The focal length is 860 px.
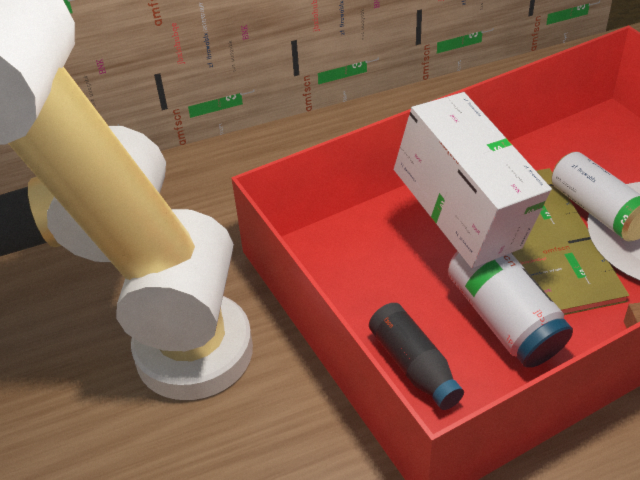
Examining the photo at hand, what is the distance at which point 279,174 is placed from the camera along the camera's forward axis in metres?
1.010

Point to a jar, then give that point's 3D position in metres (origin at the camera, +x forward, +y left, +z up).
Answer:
[513,307], at (0.885, -0.200, -0.070)

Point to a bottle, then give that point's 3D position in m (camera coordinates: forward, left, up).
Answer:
[415,354], at (0.885, -0.098, -0.118)

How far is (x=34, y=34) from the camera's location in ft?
2.206

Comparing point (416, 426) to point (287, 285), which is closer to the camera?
point (416, 426)

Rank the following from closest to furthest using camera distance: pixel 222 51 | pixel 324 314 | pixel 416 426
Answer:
1. pixel 416 426
2. pixel 324 314
3. pixel 222 51

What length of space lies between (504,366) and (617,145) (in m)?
0.423

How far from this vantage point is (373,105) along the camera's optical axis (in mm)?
1267

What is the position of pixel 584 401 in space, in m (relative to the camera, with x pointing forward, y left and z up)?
(0.846, -0.261, -0.160)

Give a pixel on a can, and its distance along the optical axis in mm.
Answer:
(604,196), 1009 mm

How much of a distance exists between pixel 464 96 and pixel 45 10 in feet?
1.463

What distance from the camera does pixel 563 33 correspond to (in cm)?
158.1

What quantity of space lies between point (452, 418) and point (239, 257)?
0.337 meters

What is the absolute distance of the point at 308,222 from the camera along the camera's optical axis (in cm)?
108.6

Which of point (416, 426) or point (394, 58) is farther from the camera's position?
point (394, 58)

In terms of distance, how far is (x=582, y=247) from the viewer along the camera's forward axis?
1023 millimetres

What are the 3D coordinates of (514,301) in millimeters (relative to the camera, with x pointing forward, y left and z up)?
(887, -201, -64)

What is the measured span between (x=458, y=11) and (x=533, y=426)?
2.801 feet

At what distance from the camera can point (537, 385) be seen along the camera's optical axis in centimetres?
76.7

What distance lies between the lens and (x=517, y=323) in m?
0.879
